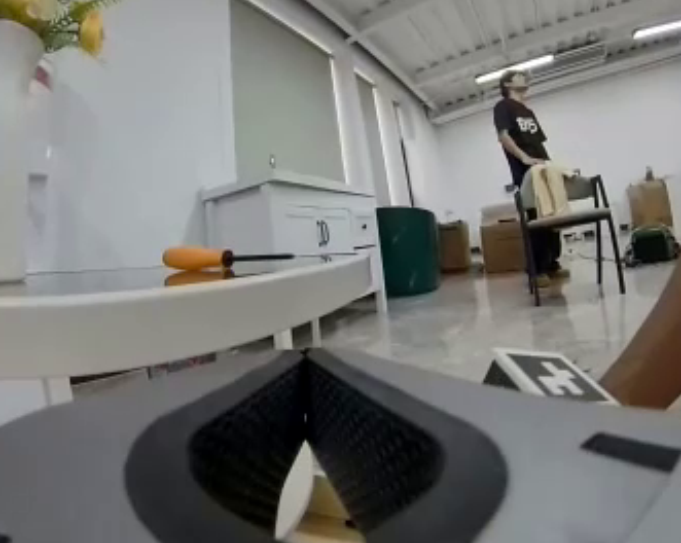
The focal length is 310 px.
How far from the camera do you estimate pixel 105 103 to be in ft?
3.346

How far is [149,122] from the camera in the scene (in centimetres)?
121.5

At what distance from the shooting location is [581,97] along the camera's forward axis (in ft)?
13.009

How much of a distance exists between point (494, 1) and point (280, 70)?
2.738 metres

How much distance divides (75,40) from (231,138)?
159.6 cm

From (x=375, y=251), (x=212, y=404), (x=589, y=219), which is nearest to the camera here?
(x=212, y=404)

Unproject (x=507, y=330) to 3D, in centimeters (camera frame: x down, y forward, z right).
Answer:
(28.4, 136.4, 74.0)

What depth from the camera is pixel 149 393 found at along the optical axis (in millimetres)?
75

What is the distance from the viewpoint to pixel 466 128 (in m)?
4.787

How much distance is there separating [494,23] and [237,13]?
3336 millimetres

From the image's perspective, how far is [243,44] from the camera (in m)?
1.815

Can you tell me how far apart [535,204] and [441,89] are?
145.49 inches

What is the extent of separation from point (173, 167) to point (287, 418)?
5.205 ft

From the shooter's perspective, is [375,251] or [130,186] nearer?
[130,186]

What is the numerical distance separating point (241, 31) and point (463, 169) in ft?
13.919

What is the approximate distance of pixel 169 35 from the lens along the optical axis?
4.070 ft

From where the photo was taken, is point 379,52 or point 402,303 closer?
point 402,303

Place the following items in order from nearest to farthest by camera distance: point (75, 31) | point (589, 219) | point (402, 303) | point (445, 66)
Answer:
point (75, 31) → point (589, 219) → point (402, 303) → point (445, 66)

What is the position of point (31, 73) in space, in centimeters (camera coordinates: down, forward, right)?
(-17.8, 17.6, -30.7)

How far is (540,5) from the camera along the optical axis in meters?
2.633

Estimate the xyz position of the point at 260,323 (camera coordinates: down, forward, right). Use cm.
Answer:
(2.6, 14.7, -3.7)

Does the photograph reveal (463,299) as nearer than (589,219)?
No

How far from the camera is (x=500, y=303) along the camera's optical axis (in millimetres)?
1857
